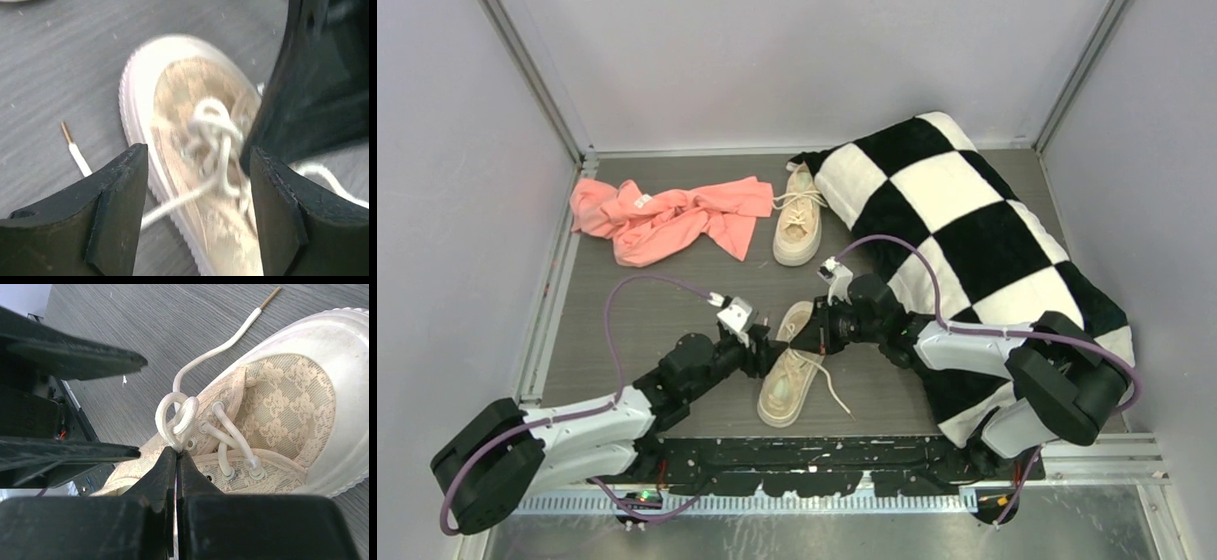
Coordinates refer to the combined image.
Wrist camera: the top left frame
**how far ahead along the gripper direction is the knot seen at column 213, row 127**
It's 3.7 centimeters.

